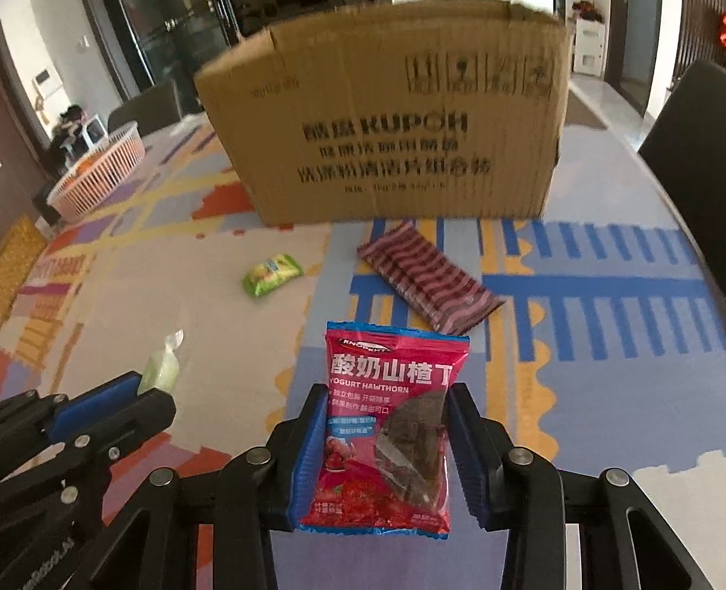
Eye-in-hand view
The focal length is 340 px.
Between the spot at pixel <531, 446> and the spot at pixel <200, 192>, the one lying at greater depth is the spot at pixel <200, 192>.
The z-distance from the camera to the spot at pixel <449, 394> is 10.5 centimeters.
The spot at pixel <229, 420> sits 18.8 centimeters from the camera.
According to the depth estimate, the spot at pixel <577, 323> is 17.6 centimeters from the camera.
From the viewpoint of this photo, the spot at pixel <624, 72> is 194.8 centimeters away.
